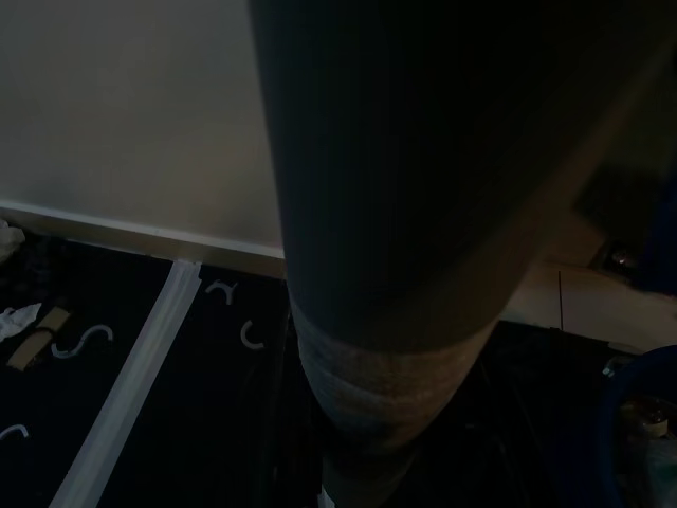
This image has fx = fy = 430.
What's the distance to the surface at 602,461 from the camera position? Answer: 41.1 cm
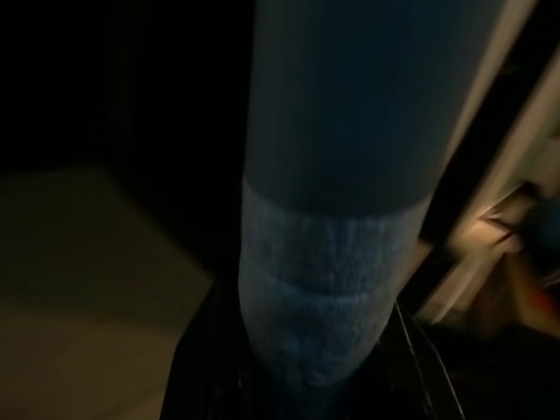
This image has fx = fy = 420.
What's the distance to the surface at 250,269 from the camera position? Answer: 6.1 cm
